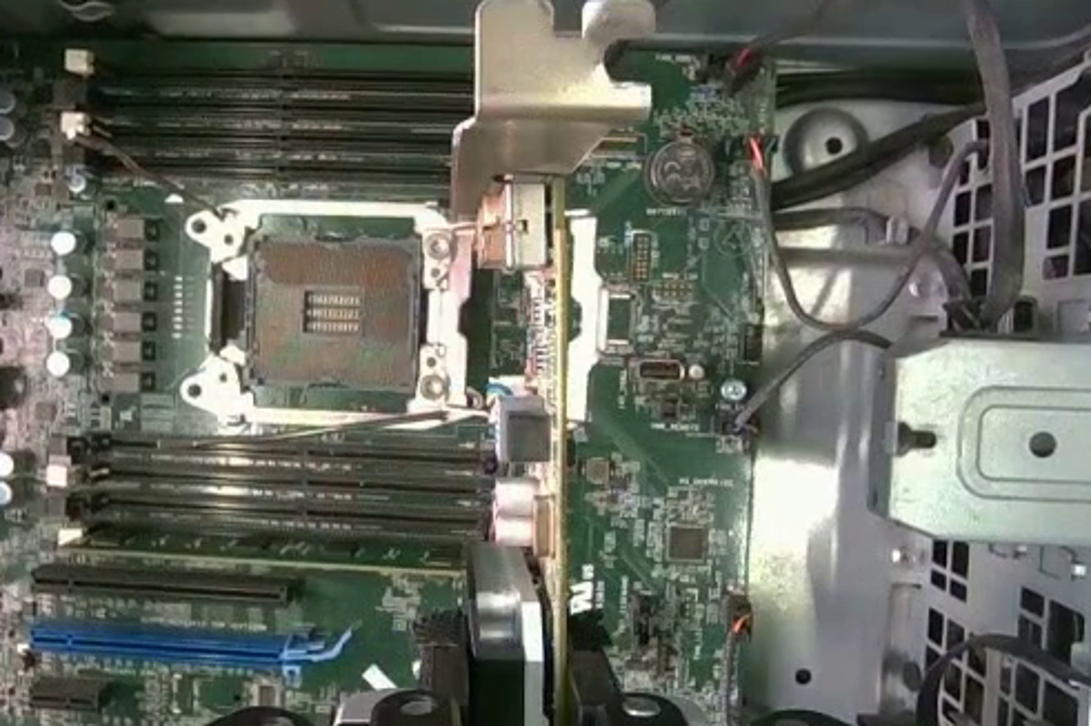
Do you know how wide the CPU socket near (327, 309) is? 8.5 centimeters
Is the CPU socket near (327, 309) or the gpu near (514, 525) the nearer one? the gpu
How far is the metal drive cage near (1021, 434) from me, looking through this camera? 20.8 centimeters
